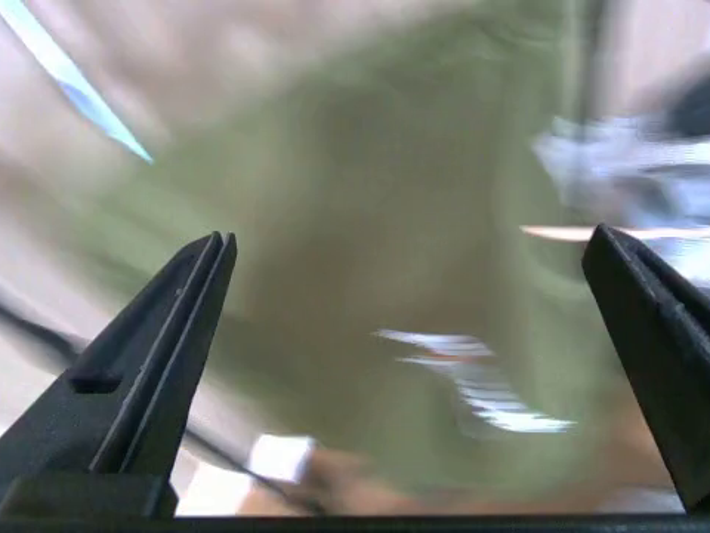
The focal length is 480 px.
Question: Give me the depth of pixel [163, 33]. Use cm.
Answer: 59.2 centimeters.

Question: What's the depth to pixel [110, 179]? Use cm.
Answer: 60.7 centimeters.

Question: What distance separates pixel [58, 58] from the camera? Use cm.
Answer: 48.6 centimeters.

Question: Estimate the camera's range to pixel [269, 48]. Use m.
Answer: 0.613 meters.

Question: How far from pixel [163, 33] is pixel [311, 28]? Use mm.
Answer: 199 millimeters.

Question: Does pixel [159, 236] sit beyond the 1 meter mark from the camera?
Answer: No.

